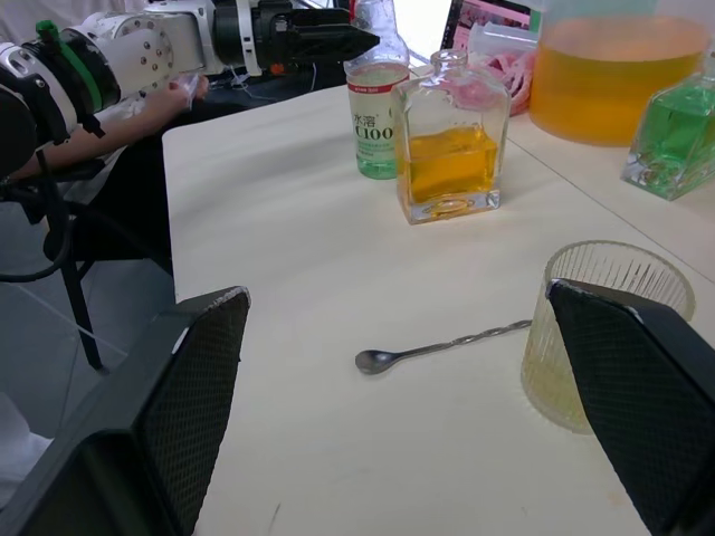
point (525,101) or point (631,289) nearer to camera
A) point (631,289) B) point (525,101)
Answer: A
I need to know if point (467,192) is closer than 60 cm to the camera.
A) Yes B) No
Answer: A
Say which is more distant from the camera: point (197,352) or point (694,170).
A) point (694,170) B) point (197,352)
Answer: A
Can you measure point (631,289) to point (299,345)?
A) 22 cm B) 7 cm C) 12 cm
Answer: A
What's the range from the camera to point (299,345)?
A) 62 cm B) 231 cm C) 32 cm D) 120 cm
Answer: C
Camera distance of point (459,362)?
A) 9 cm B) 20 cm C) 13 cm D) 30 cm
Answer: D
